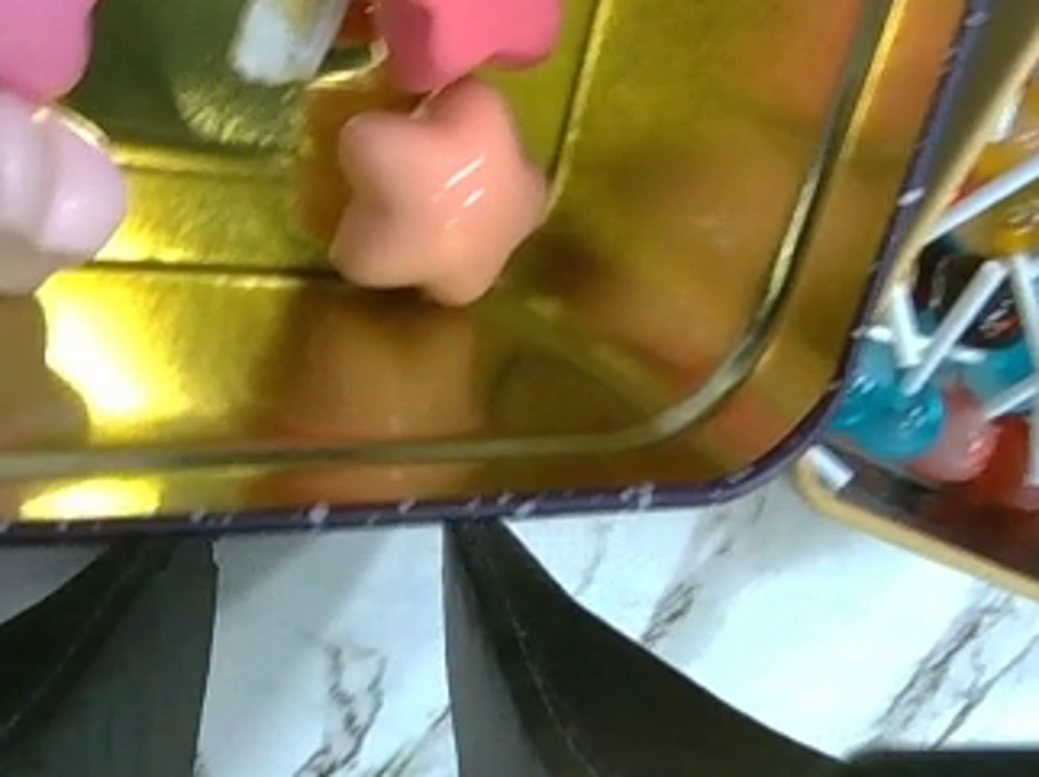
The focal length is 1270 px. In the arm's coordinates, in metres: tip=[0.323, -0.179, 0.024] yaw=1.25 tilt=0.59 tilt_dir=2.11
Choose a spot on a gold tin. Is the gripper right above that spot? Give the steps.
Gold tin: at (724, 117)
Going straight down, the gripper lands at: (285, 493)
Gap right in the picture ≈ 0.036 m
Gap up in the picture ≈ 0.050 m
Picture right, in the arm's axes = (cos(yaw), sin(yaw)) = (cos(1.25), sin(1.25)) = (0.315, 0.949)
Picture up, in the arm's axes = (-sin(yaw), cos(yaw)) = (-0.949, 0.315)
Move = gap right · picture right + gap up · picture up = 0.036 · (0.315, 0.949) + 0.050 · (-0.949, 0.315) = (-0.036, 0.050) m
Target = tip + move = (0.323, -0.179) + (-0.036, 0.050) = (0.287, -0.129) m
Length of the move = √((-0.036)² + 0.050²) = 0.062 m
Lined up (within 0.02 m)? 0.062 ≥ 0.02, so no
